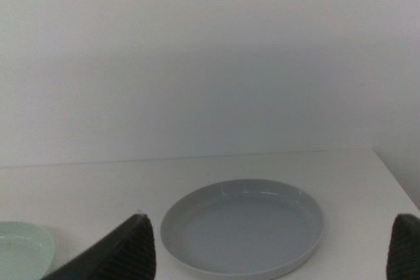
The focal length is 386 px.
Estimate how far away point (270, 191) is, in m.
0.518
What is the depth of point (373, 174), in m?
0.582
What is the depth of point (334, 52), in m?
0.609
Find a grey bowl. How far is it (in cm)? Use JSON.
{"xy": [244, 228], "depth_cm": 45.9}
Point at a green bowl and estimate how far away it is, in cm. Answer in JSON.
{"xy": [8, 252], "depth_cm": 43.8}
